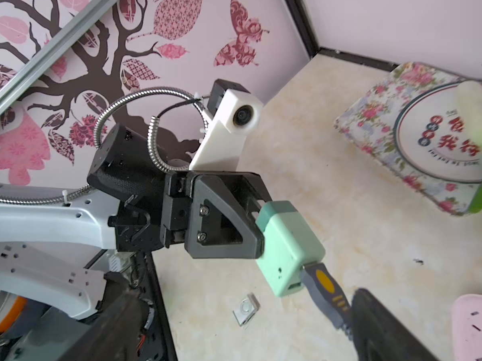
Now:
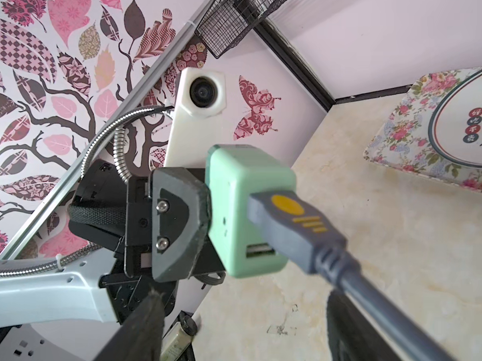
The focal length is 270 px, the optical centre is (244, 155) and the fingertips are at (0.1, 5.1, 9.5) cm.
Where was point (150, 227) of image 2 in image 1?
[188, 218]
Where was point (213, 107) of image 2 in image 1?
[249, 128]
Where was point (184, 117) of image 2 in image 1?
[222, 130]
